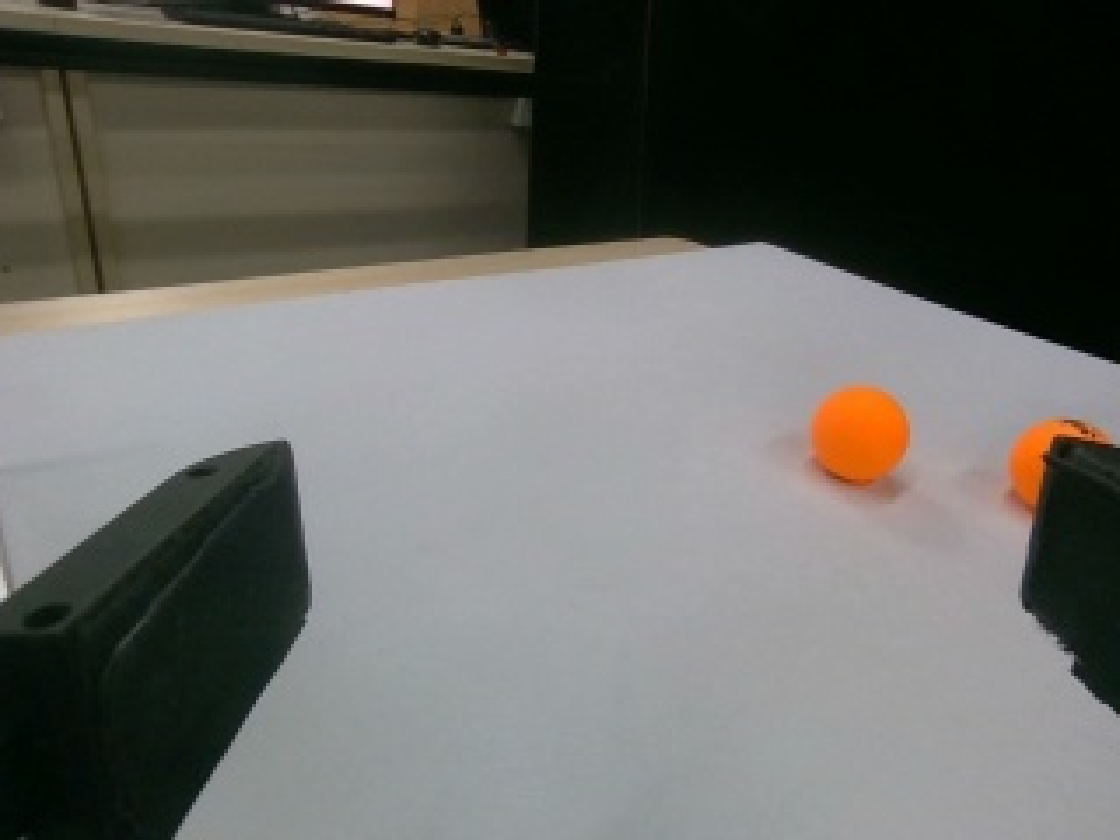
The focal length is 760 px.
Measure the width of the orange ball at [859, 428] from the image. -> 3.7 centimetres
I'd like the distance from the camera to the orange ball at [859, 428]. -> 30.6 centimetres
